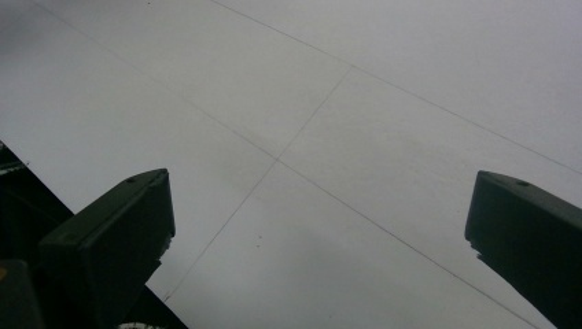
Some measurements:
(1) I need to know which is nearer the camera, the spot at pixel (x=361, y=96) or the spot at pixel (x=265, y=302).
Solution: the spot at pixel (x=265, y=302)
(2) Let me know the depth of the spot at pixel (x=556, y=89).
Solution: 19.8 cm
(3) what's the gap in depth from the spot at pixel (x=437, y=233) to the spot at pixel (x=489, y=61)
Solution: 4.1 cm
